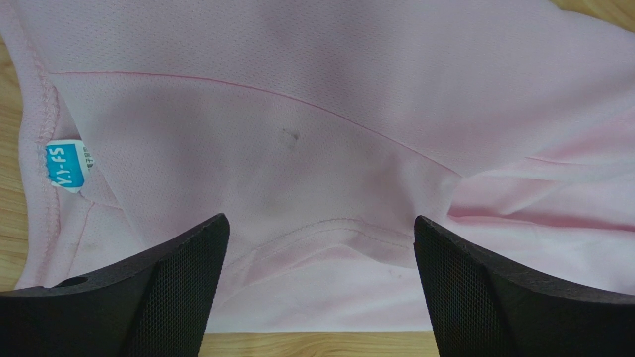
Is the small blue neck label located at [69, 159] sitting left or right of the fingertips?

left

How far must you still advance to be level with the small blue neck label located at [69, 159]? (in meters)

0.017

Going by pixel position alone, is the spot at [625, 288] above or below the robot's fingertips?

below

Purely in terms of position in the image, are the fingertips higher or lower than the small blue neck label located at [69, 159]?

lower

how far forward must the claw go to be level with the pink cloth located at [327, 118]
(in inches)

1.8

